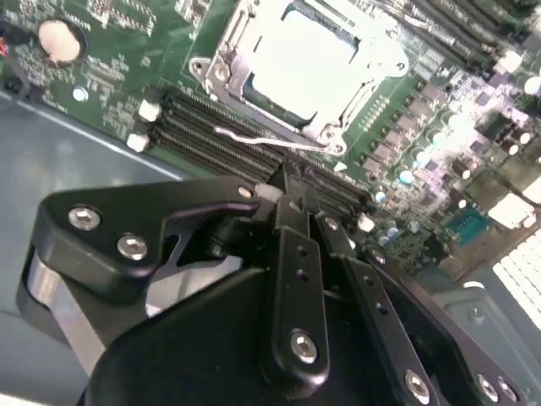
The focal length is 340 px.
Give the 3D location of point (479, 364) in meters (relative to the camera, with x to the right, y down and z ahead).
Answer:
(0.053, 0.041, 0.084)

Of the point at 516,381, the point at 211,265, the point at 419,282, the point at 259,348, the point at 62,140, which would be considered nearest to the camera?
the point at 259,348

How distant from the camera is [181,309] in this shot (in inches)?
2.64

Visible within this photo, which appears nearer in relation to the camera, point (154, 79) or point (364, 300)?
point (364, 300)

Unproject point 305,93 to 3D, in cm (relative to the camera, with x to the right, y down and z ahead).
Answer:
(2.0, -5.8, 18.0)

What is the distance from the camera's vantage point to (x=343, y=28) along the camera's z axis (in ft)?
0.548

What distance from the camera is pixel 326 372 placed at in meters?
0.061

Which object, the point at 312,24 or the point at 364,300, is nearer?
the point at 364,300

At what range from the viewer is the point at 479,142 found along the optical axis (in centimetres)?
20.2

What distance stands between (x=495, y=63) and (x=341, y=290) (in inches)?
5.91

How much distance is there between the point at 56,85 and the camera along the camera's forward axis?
186 millimetres

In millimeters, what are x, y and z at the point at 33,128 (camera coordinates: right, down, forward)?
(-131, -41, 185)

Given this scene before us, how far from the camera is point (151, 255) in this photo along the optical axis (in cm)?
7.0

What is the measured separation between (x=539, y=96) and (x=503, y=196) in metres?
0.059

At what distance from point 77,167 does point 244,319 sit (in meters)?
0.172

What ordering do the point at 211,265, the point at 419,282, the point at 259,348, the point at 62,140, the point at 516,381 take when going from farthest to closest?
the point at 419,282 > the point at 62,140 > the point at 516,381 > the point at 211,265 > the point at 259,348

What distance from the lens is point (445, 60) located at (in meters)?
0.177

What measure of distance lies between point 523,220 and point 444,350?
15.5 centimetres

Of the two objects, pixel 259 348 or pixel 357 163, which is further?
pixel 357 163

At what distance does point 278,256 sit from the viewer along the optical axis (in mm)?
86

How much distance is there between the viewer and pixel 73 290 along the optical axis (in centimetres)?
6.6

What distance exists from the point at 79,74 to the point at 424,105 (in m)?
0.192

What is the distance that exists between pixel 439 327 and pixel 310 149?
13.2 cm
